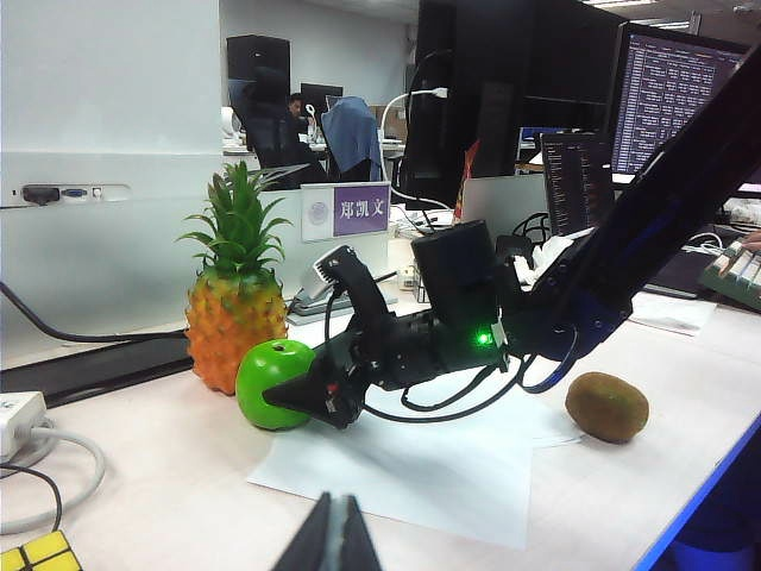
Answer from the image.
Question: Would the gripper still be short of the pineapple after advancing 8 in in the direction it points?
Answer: yep

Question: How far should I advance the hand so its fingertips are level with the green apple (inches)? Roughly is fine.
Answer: 12 in

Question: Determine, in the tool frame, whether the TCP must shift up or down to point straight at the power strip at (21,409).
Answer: down

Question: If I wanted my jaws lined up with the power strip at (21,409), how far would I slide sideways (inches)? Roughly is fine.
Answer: 11 in left

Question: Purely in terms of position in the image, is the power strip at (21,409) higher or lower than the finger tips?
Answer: higher

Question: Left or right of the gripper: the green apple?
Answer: left

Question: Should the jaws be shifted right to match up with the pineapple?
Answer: nope

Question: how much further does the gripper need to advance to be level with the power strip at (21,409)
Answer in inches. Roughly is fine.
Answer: 10 in

